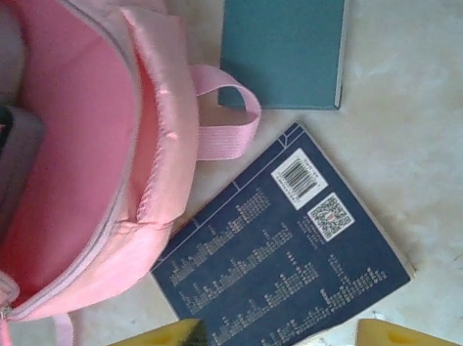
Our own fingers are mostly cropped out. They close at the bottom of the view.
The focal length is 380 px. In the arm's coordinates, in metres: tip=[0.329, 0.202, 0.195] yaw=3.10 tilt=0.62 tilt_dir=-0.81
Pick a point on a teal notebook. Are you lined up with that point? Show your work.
Teal notebook: pixel (284, 27)
Going straight down, the gripper lands at: (405, 232)
Gap right in the picture ≈ -0.081 m
Gap up in the picture ≈ 0.144 m
Picture right, in the arm's axes = (cos(yaw), sin(yaw)) = (cos(3.10), sin(3.10)) = (-0.999, 0.042)
Picture up, in the arm's axes = (-sin(yaw), cos(yaw)) = (-0.042, -0.999)
Move = gap right × picture right + gap up × picture up = -0.081 × (-0.999, 0.042) + 0.144 × (-0.042, -0.999) = (0.075, -0.147) m
Goal = tip + move = (0.329, 0.202) + (0.075, -0.147) = (0.404, 0.055) m
Distance to move = √(0.075² + (-0.147)²) = 0.165 m
Lined up (within 0.02 m)? 0.165 ≥ 0.02, so no
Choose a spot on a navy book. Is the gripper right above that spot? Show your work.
Navy book: pixel (278, 277)
Going straight down, the gripper lands at: (405, 232)
Gap right in the picture ≈ -0.090 m
Gap up in the picture ≈ -0.038 m
Picture right, in the arm's axes = (cos(yaw), sin(yaw)) = (cos(3.10), sin(3.10)) = (-0.999, 0.042)
Picture up, in the arm's axes = (-sin(yaw), cos(yaw)) = (-0.042, -0.999)
Move = gap right × picture right + gap up × picture up = -0.090 × (-0.999, 0.042) + (-0.038) × (-0.042, -0.999) = (0.092, 0.034) m
Goal = tip + move = (0.329, 0.202) + (0.092, 0.034) = (0.421, 0.236) m
Distance to move = √(0.092² + 0.034²) = 0.098 m
Lined up (within 0.02 m)? 0.098 ≥ 0.02, so no
